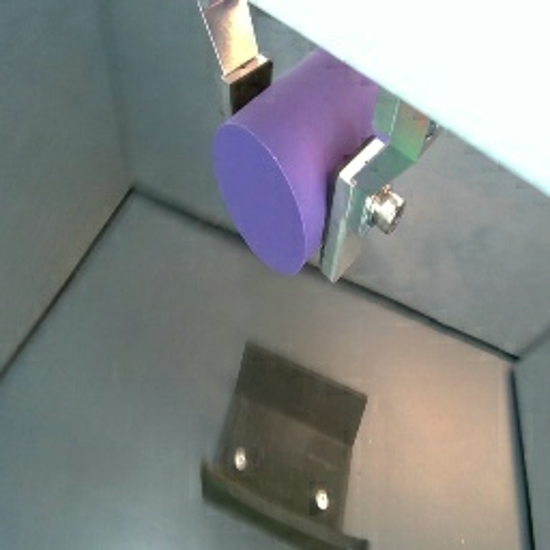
What distance separates point (228, 409) from the camera? A rough figure will do.
0.33 m
Is the camera closer to point (342, 495) than to point (295, 136)?
nope
So how far away from us is point (415, 428) in this picture? A rough figure will do.
0.34 m
Range to point (478, 475)? A rough figure will do.
0.33 m
If you stretched a string from point (381, 273) straight to point (342, 495), how long would it be? A rough figure will do.
0.20 m
